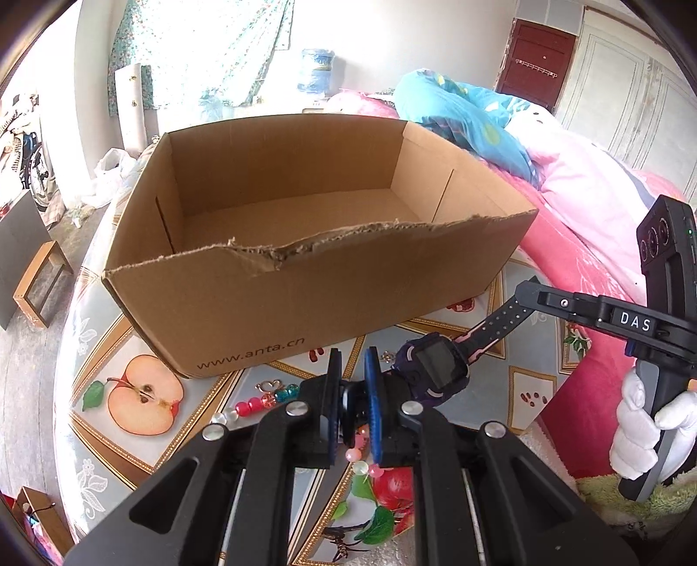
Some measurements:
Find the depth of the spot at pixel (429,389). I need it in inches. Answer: Close to 5.3 in.
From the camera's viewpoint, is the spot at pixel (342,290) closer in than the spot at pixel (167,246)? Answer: yes
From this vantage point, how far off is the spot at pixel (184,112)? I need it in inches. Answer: I'd say 52.1 in.
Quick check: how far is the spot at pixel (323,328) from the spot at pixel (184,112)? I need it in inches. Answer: My estimate is 83.1 in.
